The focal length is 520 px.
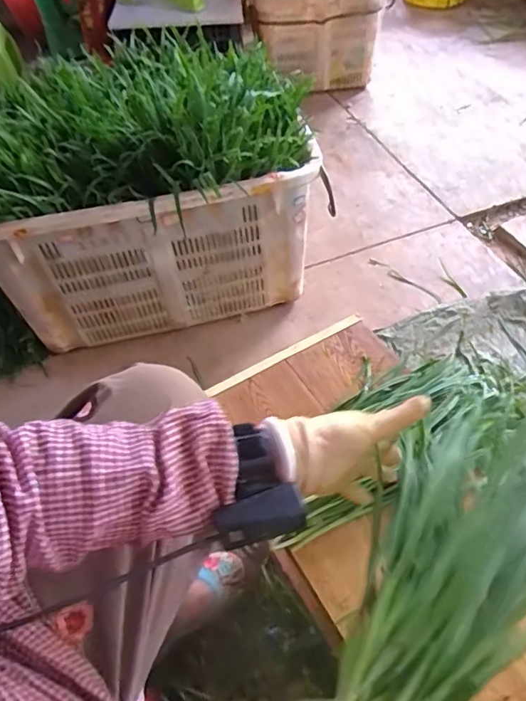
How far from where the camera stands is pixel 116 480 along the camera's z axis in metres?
0.379

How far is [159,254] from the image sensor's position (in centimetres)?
100.6

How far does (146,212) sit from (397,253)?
2.208 ft

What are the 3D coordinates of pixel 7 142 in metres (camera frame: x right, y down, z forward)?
(-0.432, -0.353, 0.926)

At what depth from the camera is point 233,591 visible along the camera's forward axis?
821 mm

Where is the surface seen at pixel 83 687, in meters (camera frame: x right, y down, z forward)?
(-0.130, 0.249, 0.385)

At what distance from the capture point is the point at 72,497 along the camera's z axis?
14.52 inches

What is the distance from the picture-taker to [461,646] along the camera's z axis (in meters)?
0.329

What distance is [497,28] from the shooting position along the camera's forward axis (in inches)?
82.15

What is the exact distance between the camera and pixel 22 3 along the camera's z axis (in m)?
2.149

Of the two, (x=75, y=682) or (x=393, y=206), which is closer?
(x=75, y=682)

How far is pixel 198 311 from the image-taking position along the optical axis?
1136mm

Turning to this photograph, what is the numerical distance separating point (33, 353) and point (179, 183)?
518mm

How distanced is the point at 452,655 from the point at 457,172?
4.715ft

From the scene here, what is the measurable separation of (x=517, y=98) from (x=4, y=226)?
169.7 centimetres

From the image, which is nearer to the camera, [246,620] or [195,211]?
[246,620]

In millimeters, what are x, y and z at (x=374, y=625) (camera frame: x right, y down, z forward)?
(77, 188, 344)

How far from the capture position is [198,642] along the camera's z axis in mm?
759

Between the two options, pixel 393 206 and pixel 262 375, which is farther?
pixel 393 206

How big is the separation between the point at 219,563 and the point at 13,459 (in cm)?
53.7

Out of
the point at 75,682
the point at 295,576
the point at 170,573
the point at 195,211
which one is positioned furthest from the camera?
the point at 195,211

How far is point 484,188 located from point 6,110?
1.181m

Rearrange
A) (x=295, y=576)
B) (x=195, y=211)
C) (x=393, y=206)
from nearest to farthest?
(x=295, y=576)
(x=195, y=211)
(x=393, y=206)
